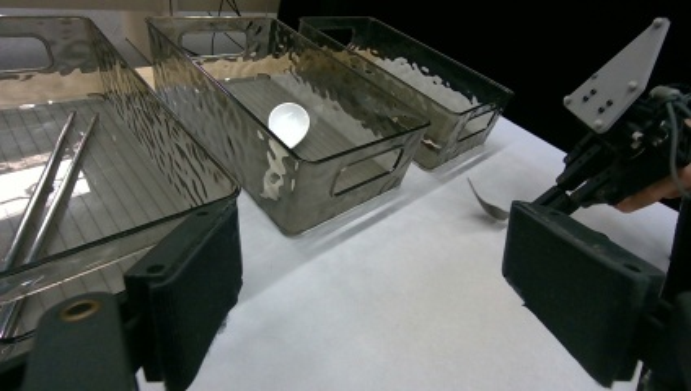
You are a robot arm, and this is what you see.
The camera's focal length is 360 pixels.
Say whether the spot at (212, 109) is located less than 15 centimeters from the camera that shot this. No
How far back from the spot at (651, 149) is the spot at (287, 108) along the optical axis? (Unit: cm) The spot at (287, 108) is farther from the camera than the spot at (651, 149) by 9.7 centimeters.
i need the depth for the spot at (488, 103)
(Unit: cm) The spot at (488, 103) has a depth from the camera of 40.2 centimeters.
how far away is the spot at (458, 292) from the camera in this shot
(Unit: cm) The distance between the camera and the spot at (458, 292) comes out to 28.3 centimeters.
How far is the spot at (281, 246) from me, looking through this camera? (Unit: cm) Measured from the camera, the spot at (281, 246) is 27.3 centimeters away.
